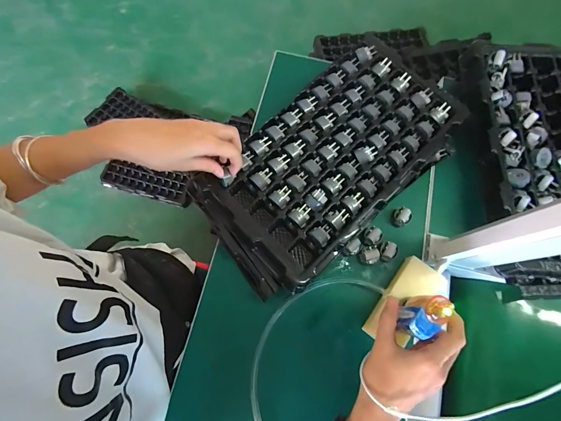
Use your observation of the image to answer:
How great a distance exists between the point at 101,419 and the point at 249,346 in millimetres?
193

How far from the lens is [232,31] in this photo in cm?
156.4

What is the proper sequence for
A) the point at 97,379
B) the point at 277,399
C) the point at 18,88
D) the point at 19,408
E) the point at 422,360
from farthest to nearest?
the point at 18,88 > the point at 277,399 > the point at 422,360 > the point at 97,379 > the point at 19,408

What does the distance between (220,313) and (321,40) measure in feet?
2.928

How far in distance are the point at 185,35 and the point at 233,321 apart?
5.390 ft

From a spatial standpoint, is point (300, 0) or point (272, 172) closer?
point (272, 172)

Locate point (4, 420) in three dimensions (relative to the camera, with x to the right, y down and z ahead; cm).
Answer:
(-15.4, 11.8, 16.6)

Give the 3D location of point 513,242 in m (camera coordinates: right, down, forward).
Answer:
(0.229, 0.032, 0.294)

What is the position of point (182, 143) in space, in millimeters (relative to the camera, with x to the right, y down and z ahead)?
(-107, -72, 326)

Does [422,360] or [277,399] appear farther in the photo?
[277,399]

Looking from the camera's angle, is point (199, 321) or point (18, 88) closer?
point (199, 321)

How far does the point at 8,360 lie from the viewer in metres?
0.177

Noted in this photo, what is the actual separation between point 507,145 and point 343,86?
0.246 metres

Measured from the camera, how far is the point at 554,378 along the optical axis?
0.421 m

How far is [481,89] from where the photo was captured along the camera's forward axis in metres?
0.442

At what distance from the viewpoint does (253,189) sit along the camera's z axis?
16.09 inches

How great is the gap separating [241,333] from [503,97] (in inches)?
19.96

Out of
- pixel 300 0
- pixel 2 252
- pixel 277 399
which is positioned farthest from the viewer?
pixel 300 0

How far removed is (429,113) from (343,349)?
1.168ft

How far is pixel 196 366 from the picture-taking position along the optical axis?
38.7 cm

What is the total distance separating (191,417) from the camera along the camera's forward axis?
36.9 cm

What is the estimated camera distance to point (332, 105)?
44.7 cm

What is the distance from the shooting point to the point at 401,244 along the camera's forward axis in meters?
0.435
